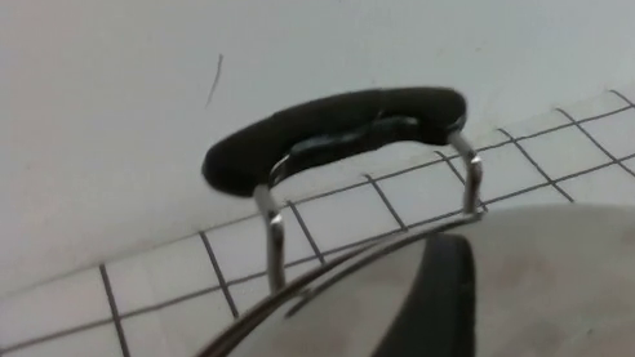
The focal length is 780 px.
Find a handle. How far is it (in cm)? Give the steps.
Position in the image: (325, 130)
Edge pixels: (203, 169), (463, 100)
Size in pixels = sqrt((463 - 203)^2 + (169 - 100)^2) = 269 px
Actual size ≈ 8.3 cm
Depth = focal length * actual size / size in pixels = 780 * 8.3 / 269 = 24.1 cm
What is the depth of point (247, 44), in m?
0.384
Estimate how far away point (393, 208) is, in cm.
47.1
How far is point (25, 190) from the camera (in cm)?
35.9
